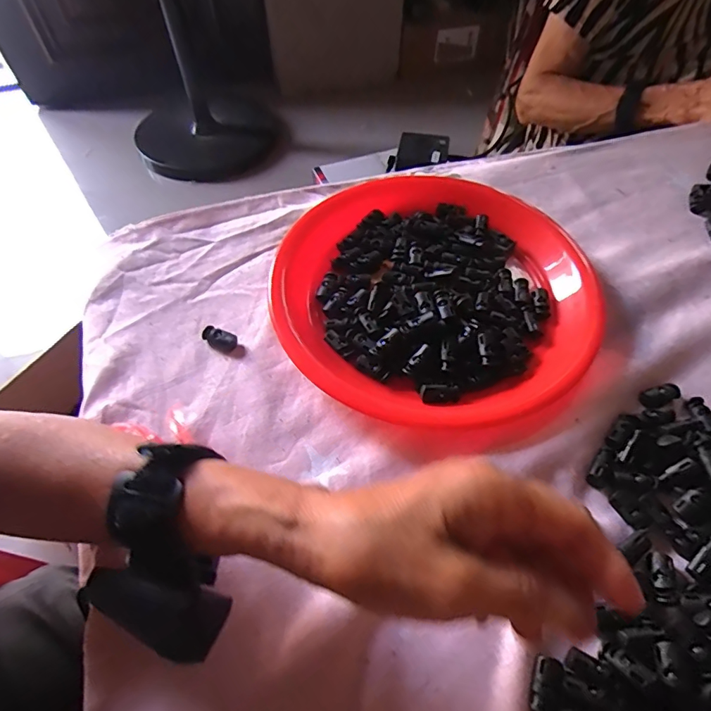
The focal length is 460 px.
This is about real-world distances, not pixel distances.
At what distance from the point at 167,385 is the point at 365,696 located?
0.24 metres

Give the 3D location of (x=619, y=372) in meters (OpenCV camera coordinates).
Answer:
(0.197, 0.013, 0.346)

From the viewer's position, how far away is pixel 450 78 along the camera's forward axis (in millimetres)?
1472

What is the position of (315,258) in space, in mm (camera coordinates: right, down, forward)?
(-35, -84, 403)

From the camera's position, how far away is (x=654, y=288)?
1.297 feet

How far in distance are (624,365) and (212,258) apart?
1.154ft

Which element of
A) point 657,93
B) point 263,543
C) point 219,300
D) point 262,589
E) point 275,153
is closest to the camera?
point 263,543

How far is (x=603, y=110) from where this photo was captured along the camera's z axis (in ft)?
2.08

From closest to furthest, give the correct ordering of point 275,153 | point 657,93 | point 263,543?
1. point 263,543
2. point 657,93
3. point 275,153

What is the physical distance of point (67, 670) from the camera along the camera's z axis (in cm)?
28.3

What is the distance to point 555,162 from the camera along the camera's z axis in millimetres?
493

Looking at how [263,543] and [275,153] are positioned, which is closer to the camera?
[263,543]

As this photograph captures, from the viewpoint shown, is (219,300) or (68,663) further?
(219,300)

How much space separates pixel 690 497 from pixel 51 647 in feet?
1.36

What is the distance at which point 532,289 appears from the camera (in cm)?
39.0

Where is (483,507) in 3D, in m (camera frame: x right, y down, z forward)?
(0.053, 0.062, 0.190)

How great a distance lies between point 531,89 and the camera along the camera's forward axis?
27.73 inches

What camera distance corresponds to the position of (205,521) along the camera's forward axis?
206mm

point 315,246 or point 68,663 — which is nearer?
point 68,663

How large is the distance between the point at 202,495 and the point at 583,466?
24.3 centimetres

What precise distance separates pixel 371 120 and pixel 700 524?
1429mm

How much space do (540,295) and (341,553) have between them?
0.952ft

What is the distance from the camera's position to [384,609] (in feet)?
0.59
